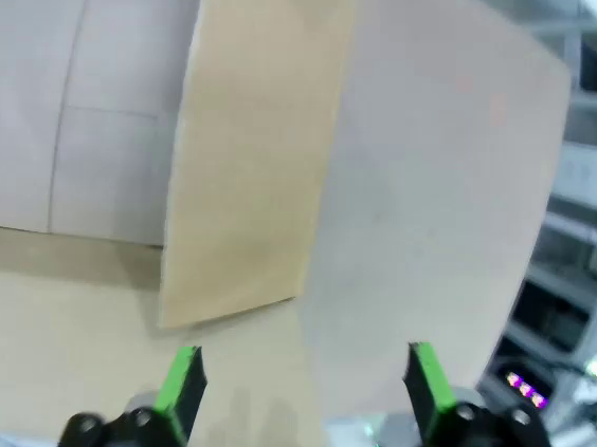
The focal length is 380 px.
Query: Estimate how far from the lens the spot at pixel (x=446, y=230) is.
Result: About 451 mm from the camera.
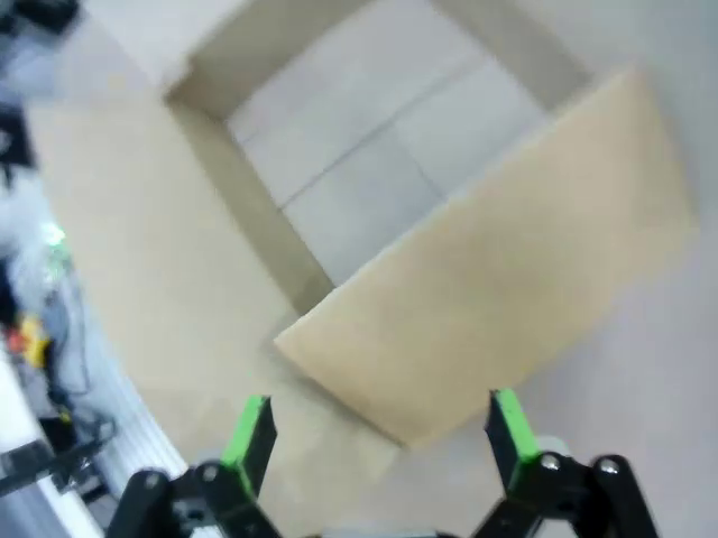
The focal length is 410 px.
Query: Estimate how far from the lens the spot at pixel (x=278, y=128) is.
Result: About 383 mm from the camera.
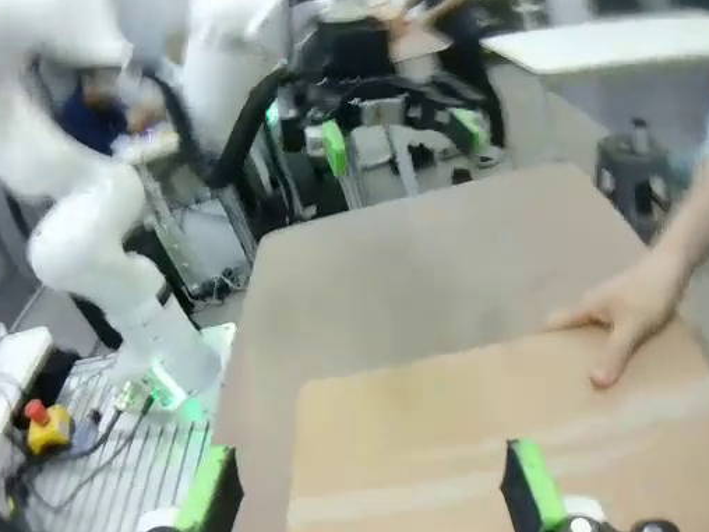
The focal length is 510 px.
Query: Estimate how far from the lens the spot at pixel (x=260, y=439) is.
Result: About 529 mm from the camera.
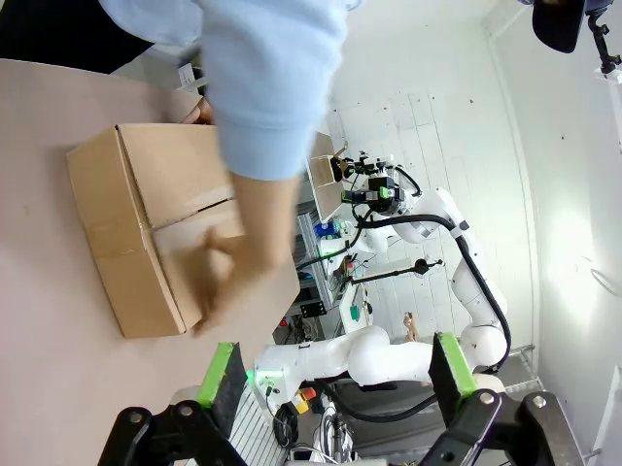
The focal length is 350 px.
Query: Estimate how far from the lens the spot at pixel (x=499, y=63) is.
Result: About 2667 mm from the camera.
